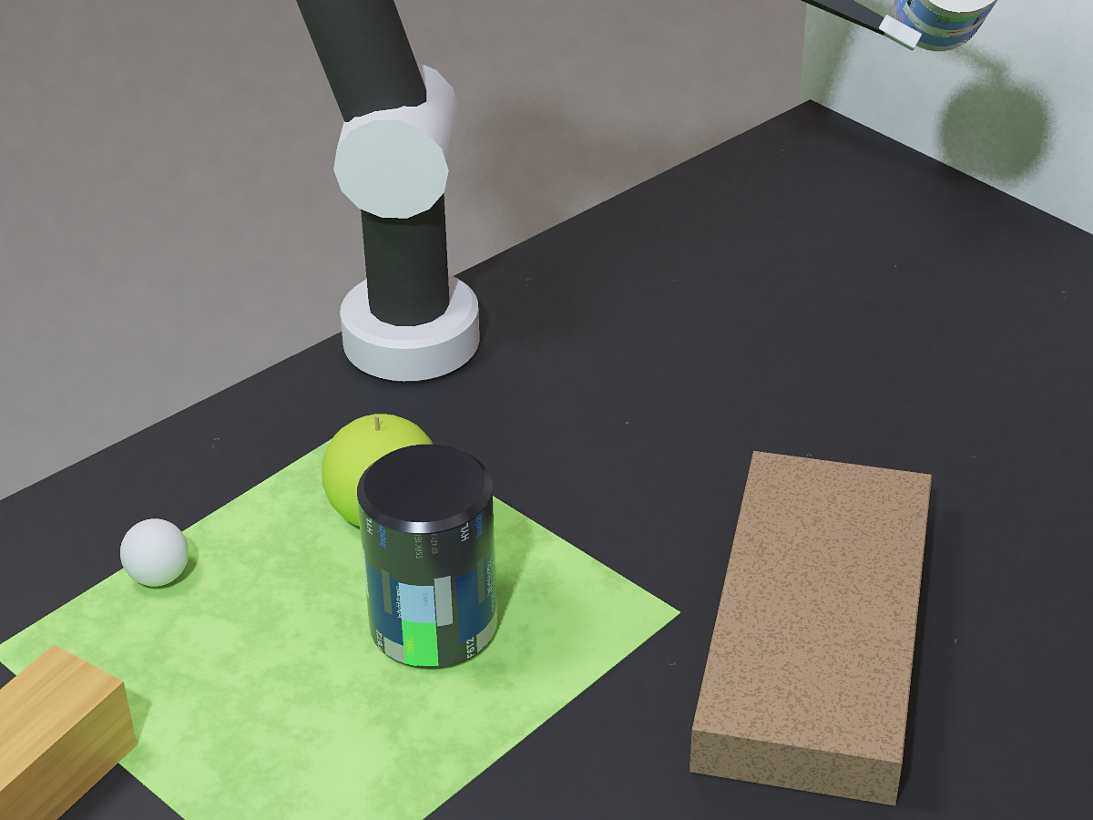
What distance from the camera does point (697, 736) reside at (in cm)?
99.3

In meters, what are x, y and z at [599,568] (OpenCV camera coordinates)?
(0.032, 0.095, 1.136)

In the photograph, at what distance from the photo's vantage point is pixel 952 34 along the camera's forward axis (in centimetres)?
111.7

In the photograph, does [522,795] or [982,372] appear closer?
[522,795]

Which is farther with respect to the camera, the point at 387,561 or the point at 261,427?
the point at 261,427

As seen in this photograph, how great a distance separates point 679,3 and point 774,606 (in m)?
2.235

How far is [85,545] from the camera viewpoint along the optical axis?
1.158 meters

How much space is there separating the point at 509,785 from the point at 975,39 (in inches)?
28.47

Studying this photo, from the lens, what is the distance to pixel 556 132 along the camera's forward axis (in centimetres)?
281.8

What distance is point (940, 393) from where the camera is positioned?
4.164ft

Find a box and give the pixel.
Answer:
(816, 630)

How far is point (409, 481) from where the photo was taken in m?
1.031

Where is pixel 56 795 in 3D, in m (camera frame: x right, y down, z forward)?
(-0.254, 0.200, 0.982)

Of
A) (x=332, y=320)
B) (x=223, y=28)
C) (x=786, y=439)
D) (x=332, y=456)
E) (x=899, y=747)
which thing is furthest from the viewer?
(x=223, y=28)

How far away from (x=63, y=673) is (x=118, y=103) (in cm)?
203.3

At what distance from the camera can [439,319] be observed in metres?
1.282

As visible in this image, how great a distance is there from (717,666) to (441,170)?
0.366m

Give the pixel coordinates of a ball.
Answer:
[154, 552]

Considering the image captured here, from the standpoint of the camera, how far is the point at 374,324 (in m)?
1.278
